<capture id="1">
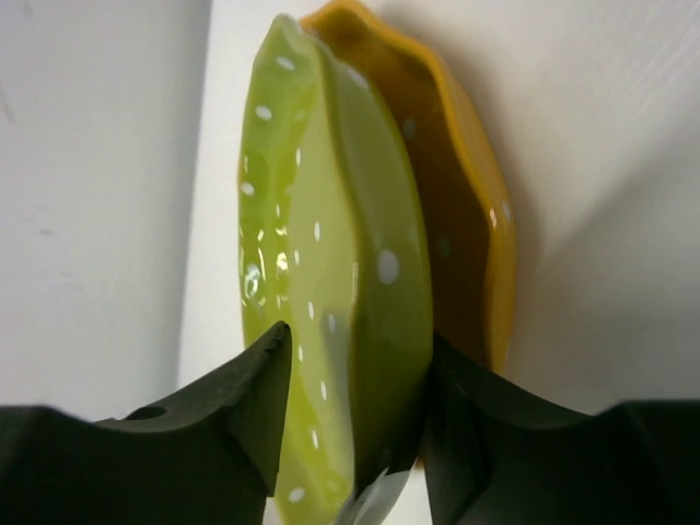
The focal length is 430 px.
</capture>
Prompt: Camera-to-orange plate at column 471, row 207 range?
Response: 120 mm

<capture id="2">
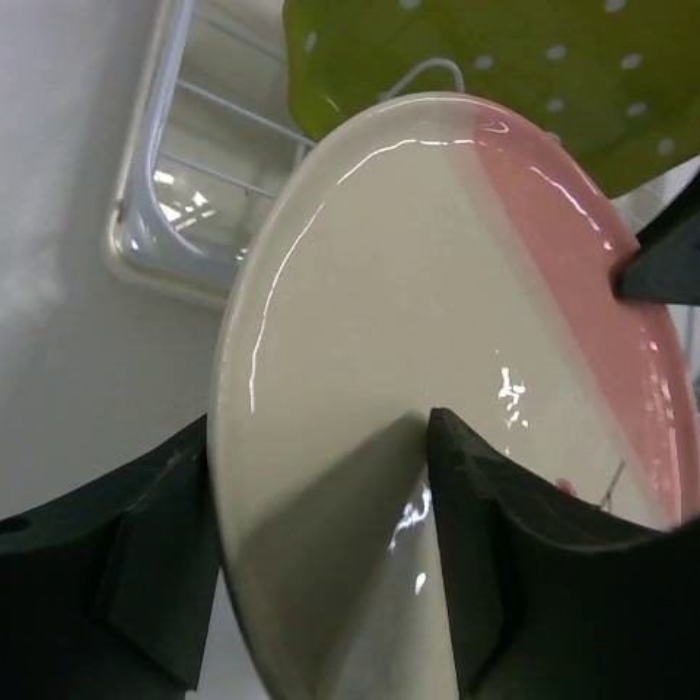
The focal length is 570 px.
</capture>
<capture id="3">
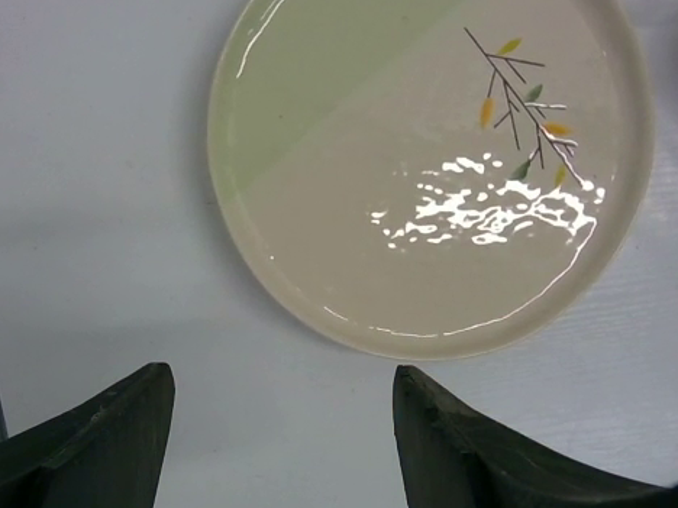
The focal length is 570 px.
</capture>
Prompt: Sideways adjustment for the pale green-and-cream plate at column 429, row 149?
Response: 66 mm right

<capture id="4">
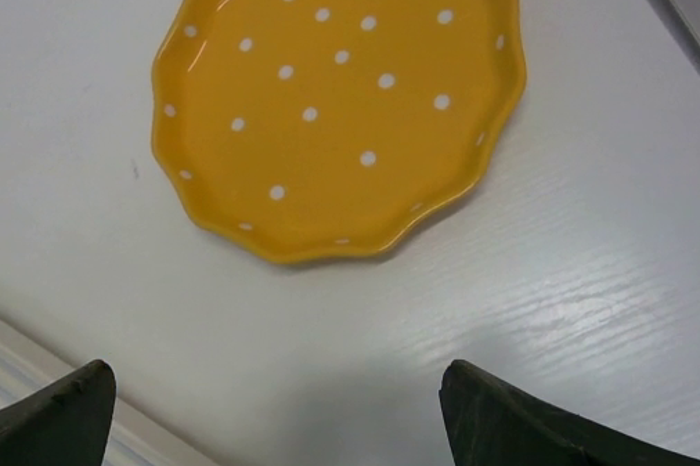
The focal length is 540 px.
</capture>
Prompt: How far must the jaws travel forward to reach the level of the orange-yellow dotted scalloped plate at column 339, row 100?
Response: 154 mm

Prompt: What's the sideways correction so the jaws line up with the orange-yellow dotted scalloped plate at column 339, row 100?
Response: 32 mm right

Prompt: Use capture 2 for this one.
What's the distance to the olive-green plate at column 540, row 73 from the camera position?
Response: 227 mm

